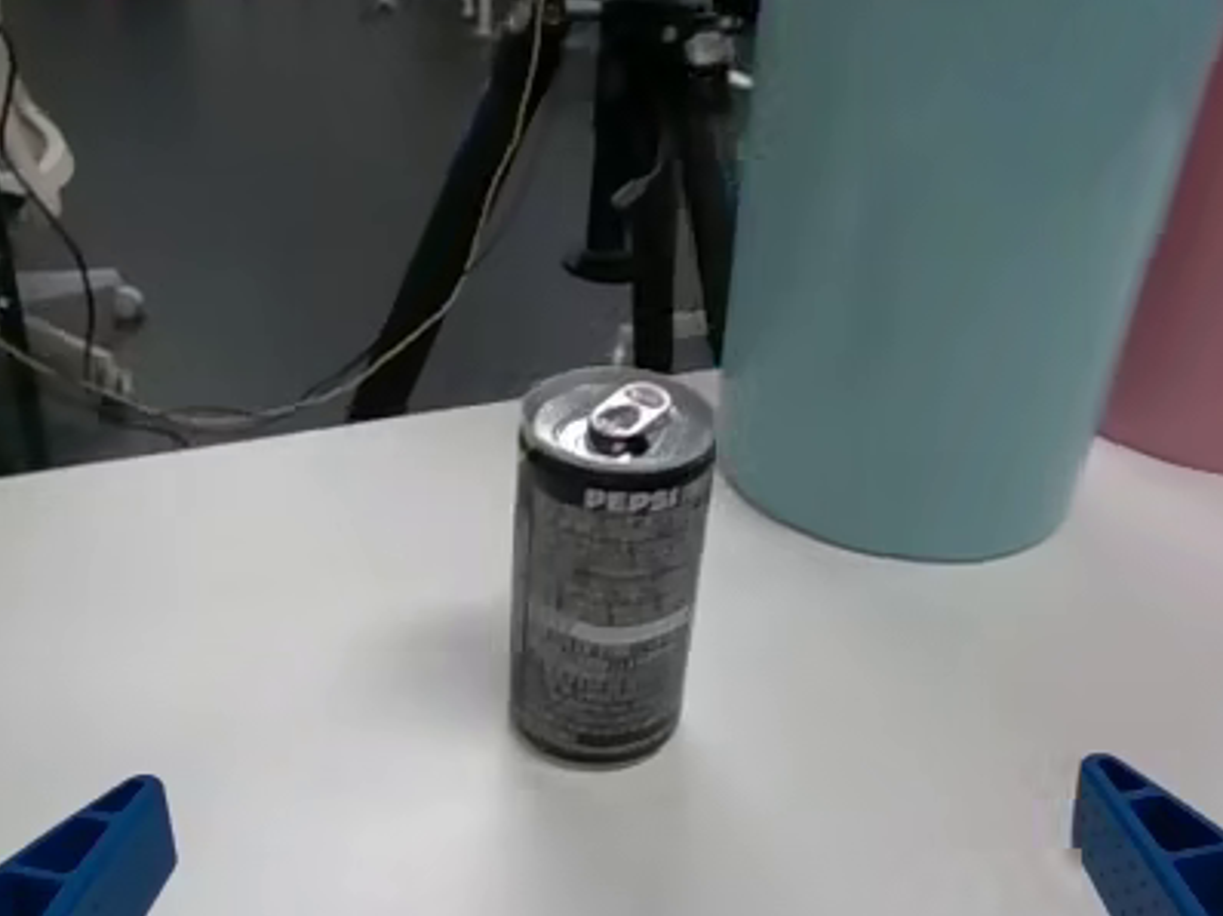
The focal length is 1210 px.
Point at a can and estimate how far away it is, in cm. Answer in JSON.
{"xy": [609, 499], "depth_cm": 29.9}
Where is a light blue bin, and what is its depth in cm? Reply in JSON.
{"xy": [960, 170], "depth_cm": 37.3}
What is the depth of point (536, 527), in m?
0.31
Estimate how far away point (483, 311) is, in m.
2.66
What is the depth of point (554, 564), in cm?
31.3
